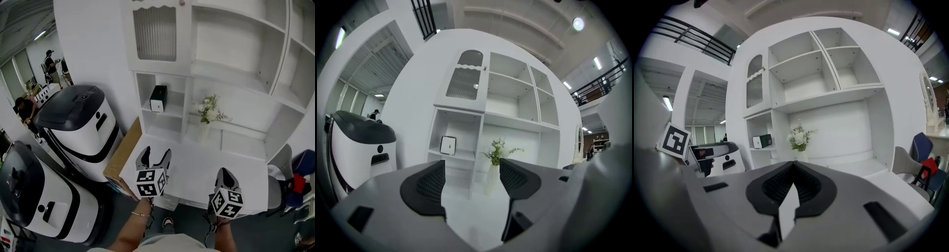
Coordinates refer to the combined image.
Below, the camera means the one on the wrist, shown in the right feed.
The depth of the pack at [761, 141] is 48.1 centimeters.
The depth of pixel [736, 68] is 106.8 centimeters.
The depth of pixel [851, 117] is 49.5 centimeters.
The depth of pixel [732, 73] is 111.5 centimeters.
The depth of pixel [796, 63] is 44.6 centimeters.
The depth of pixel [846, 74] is 48.4 centimeters.
